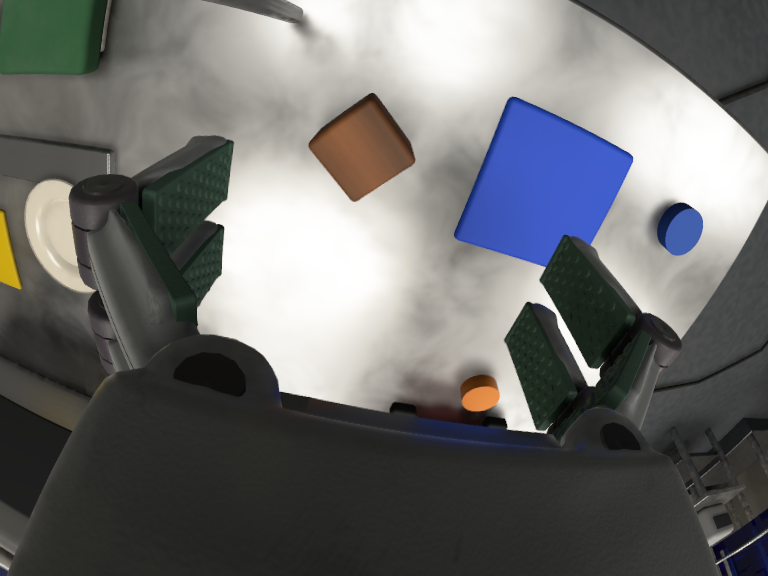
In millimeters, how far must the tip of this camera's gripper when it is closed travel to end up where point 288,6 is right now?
126

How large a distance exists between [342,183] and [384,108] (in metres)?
0.048

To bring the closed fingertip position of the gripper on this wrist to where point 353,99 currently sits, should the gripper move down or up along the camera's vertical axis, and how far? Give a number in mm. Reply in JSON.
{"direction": "up", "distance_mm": 94}

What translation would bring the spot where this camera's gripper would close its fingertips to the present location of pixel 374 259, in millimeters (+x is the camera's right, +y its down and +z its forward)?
(-8, -7, 131)

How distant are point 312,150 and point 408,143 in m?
0.052

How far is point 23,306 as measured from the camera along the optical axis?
0.289 m

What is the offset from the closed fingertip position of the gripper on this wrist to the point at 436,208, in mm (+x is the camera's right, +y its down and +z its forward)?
(32, -38, 110)

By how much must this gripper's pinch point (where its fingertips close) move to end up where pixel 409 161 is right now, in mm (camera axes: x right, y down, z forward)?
(11, -50, 54)

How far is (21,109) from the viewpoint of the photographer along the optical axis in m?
0.182

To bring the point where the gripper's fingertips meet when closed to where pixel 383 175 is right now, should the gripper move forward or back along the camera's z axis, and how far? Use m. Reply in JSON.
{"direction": "forward", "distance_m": 0.058}

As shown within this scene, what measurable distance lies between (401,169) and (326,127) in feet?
0.144

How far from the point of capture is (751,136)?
7.49 inches

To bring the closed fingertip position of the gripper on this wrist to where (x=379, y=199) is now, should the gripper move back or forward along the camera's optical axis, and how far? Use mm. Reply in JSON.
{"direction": "forward", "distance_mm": 107}

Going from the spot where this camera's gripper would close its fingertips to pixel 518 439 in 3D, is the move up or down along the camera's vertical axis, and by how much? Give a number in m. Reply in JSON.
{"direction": "down", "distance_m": 0.033}

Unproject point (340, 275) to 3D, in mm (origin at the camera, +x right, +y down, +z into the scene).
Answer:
(-30, -9, 267)

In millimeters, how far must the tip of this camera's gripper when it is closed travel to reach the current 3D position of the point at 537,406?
72

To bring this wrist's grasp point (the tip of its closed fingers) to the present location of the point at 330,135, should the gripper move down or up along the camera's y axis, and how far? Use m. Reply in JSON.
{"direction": "up", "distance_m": 0.061}

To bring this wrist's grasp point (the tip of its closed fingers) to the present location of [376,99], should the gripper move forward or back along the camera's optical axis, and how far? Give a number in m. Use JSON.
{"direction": "forward", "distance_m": 0.053}

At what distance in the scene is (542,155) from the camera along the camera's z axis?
0.213 meters

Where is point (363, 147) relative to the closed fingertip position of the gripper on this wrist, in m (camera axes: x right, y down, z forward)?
(-0.011, -0.056, 0.050)
